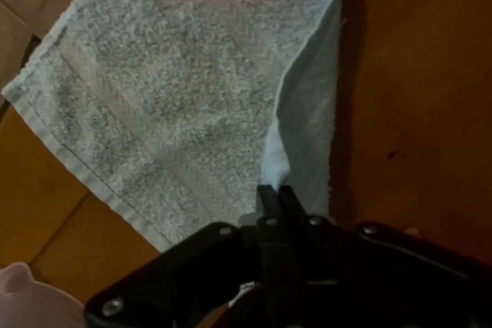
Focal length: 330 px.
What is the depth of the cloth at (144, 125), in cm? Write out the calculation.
Physical span ≈ 21.3 cm
Endpoints: (28, 125), (333, 125)
Span in the image = 333 - 28 = 305 px
Distance = focal length · physical span / span in the image = 330 · 21.3 / 305 = 23.0 cm
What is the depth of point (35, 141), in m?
0.26
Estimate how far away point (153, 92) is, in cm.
22.0
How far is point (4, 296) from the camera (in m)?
0.31
